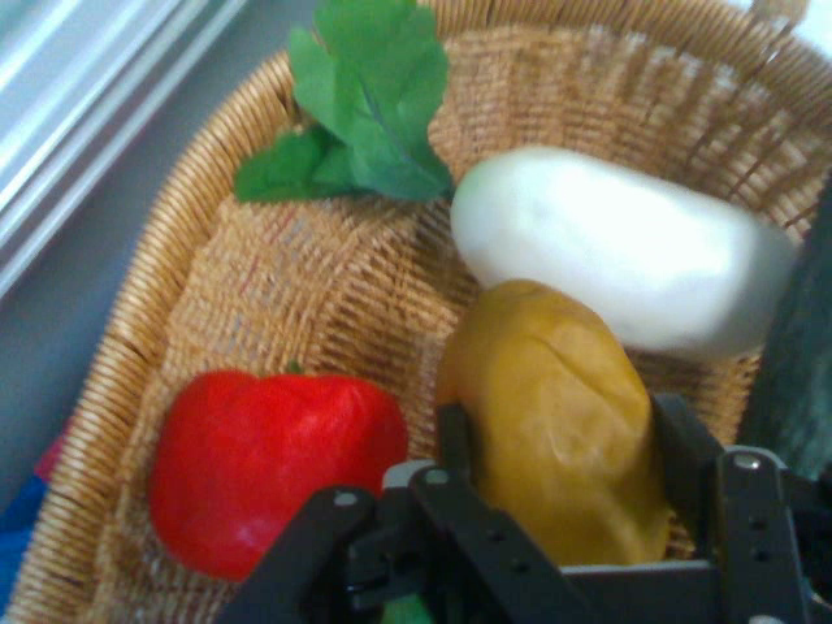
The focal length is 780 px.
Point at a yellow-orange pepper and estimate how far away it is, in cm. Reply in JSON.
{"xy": [558, 417], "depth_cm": 16.8}
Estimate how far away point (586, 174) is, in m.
0.263
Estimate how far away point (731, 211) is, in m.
0.264
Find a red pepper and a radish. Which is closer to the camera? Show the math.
Red pepper: at (273, 462), depth ~ 22.1 cm
Radish: at (625, 247), depth ~ 25.6 cm
Compare the depths: 22.1 < 25.6
Closer: red pepper
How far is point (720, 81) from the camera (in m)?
0.288
